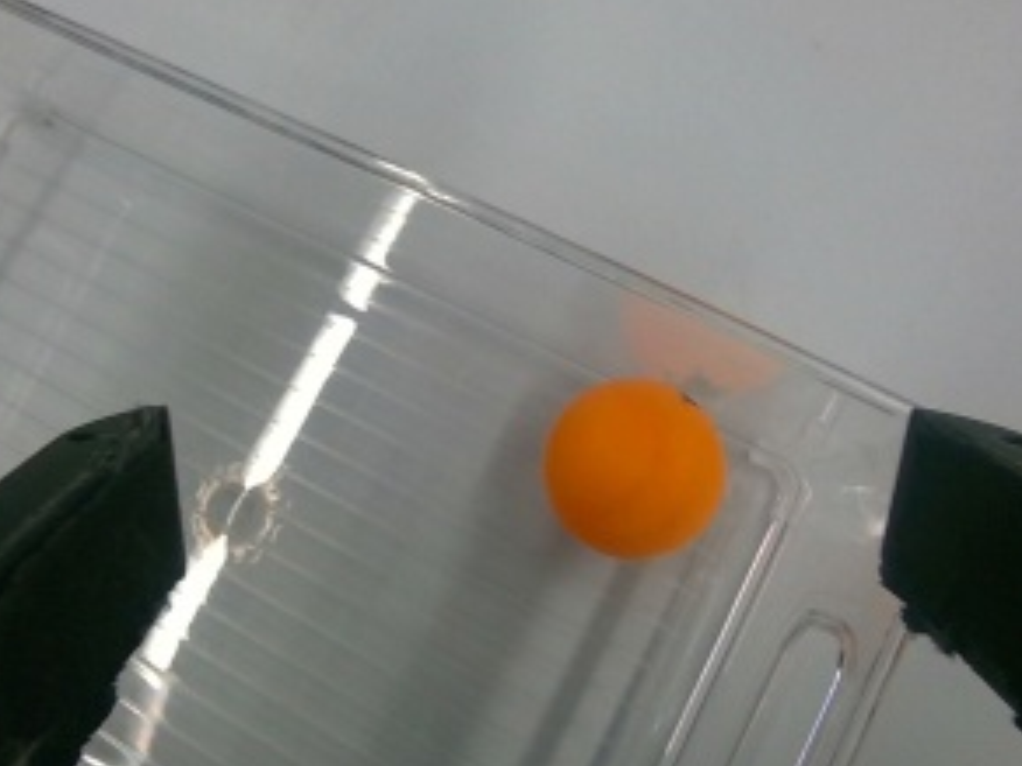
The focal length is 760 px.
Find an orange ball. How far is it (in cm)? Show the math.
Position in the image: (631, 466)
Edge pixels: (547, 470), (726, 470)
Span in the image = 726 - 547 = 179 px
True span ~ 3.8 cm
Depth = focal length * true span / span in the image = 760 * 3.8 / 179 = 16.1 cm
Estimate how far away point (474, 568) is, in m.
0.199
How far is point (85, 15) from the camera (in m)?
0.246
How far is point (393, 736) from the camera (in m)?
0.196
